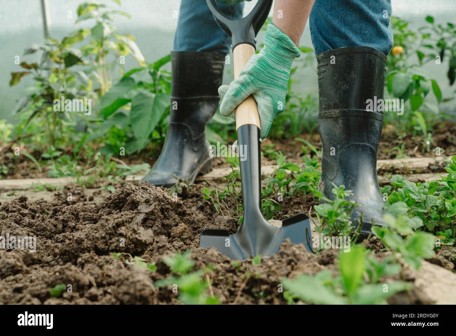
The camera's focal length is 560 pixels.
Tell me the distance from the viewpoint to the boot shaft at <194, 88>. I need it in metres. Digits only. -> 1.328
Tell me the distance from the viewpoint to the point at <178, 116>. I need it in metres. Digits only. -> 1.328
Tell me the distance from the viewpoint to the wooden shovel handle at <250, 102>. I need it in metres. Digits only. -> 1.000
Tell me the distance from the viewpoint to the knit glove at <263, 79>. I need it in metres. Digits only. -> 0.996
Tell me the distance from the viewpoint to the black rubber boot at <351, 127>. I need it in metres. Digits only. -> 1.032
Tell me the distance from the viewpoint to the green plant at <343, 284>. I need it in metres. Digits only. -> 0.646
